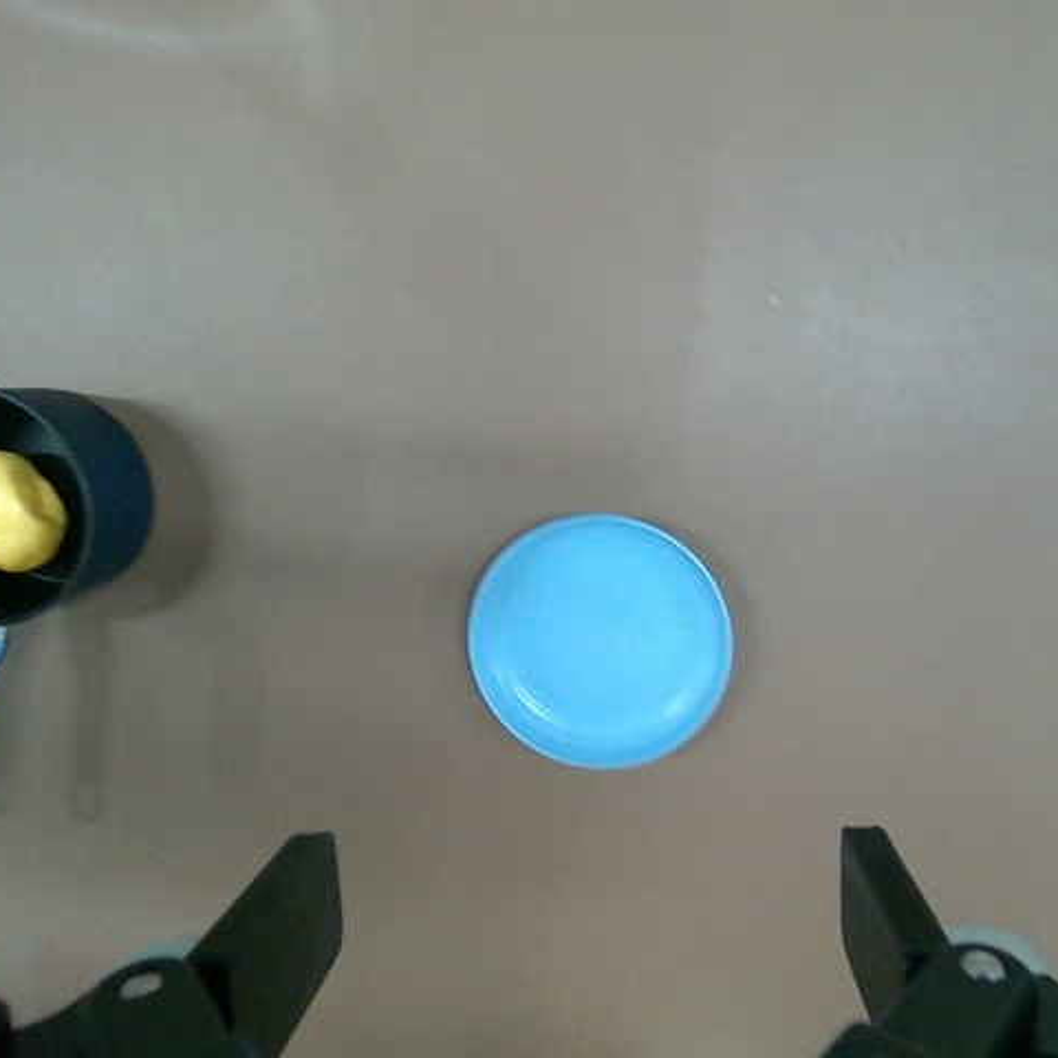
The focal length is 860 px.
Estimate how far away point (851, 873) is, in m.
0.141
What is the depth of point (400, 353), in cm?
63.7
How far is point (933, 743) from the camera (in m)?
0.669
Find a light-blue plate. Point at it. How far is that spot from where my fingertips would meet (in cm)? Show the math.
Where the fingertips would meet: pixel (590, 843), depth ≈ 16.4 cm
Light-blue plate: pixel (600, 622), depth ≈ 65.6 cm
Ahead = object depth − fingertip depth = 65.6 − 16.4 = 49.2 cm
Right of the fingertips ≈ -2.5 cm
Down from the fingertips ≈ 0.9 cm
Straight-line distance = √(ahead² + right² + down²) = √(49.2² + (-2.5)² + 0.9²) = 49.3 cm
